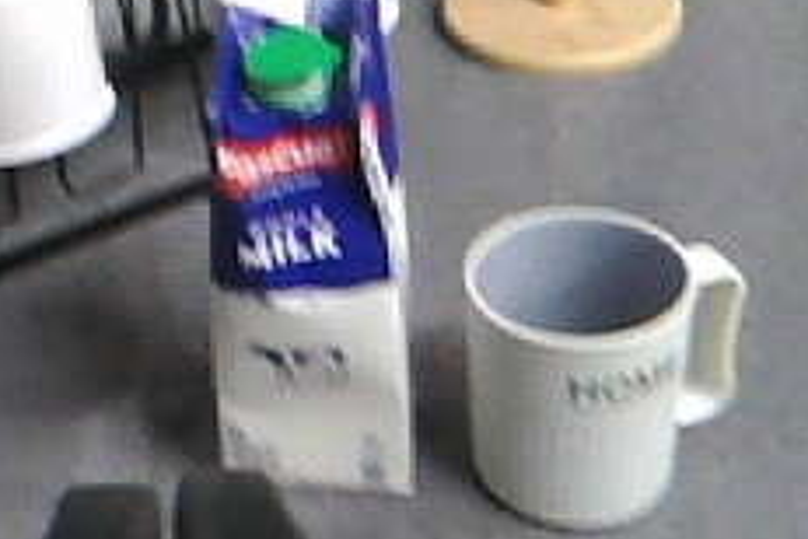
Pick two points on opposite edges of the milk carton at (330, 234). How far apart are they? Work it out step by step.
Actual size ≈ 6.9 cm
Edge pixels: (214, 238), (403, 232)
Apparent size = √((403 - 214)² + (238 - 232)²) = 189 px
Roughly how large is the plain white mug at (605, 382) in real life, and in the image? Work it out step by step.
Actual size ≈ 12.2 cm
Edge pixels: (605, 208), (605, 526)
Apparent size = 526 - 208 = 318 px
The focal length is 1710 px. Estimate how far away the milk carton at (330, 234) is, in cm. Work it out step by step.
Depth = focal length · actual size / apparent size = 1710 · 6.9 / 189 = 62.4 cm
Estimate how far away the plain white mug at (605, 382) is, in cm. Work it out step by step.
Depth = focal length · actual size / apparent size = 1710 · 12.2 / 318 = 65.6 cm
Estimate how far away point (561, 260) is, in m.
0.677
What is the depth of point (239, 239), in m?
0.620
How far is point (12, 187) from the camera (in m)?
0.877
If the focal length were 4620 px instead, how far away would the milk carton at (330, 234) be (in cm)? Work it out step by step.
Depth = focal length · actual size / apparent size = 4620 · 6.9 / 189 = 168.7 cm
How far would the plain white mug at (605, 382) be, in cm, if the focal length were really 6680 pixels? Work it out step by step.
Depth = focal length · actual size / apparent size = 6680 · 12.2 / 318 = 256.3 cm
